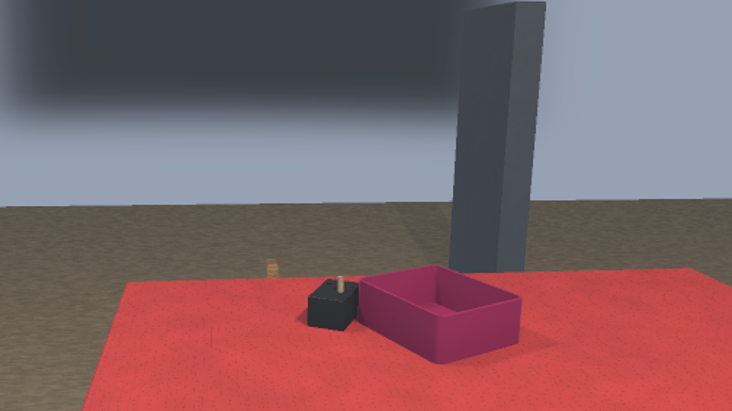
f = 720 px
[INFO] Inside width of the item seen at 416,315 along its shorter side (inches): 4.5
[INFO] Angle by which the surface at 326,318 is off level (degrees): 90
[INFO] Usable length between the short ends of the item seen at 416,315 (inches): 5.4
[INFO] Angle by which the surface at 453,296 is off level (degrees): 90
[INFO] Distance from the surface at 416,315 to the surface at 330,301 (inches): 4.2
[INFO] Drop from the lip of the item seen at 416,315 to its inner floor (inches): 1.9
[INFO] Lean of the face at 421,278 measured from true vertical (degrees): 0
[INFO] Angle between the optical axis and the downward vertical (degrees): 78
